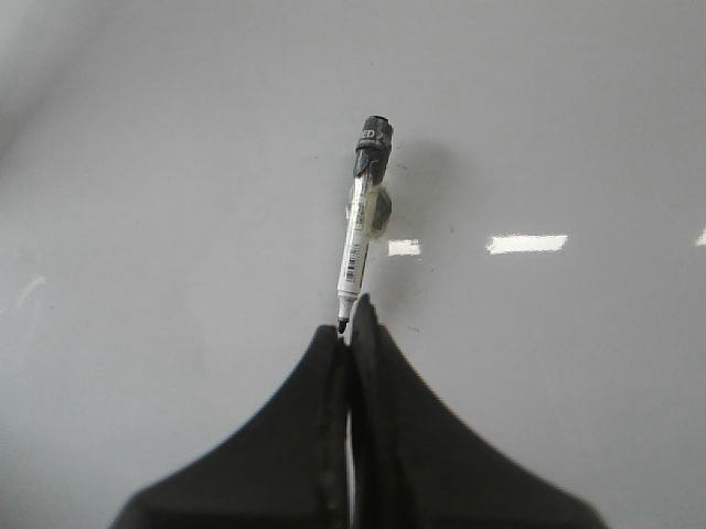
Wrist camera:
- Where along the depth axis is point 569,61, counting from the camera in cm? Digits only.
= 36.9
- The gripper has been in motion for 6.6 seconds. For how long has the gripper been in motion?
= The gripper has been in motion for 6.6 seconds.
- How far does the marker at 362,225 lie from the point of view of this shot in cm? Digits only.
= 29.1
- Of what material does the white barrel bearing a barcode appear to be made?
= The barrel appears to be made of plastic.
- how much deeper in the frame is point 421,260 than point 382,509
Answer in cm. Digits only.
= 28.0
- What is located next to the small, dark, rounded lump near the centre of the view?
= A marker
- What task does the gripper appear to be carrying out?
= The gripper appears to be approaching a pen-like object in order to pick it up.
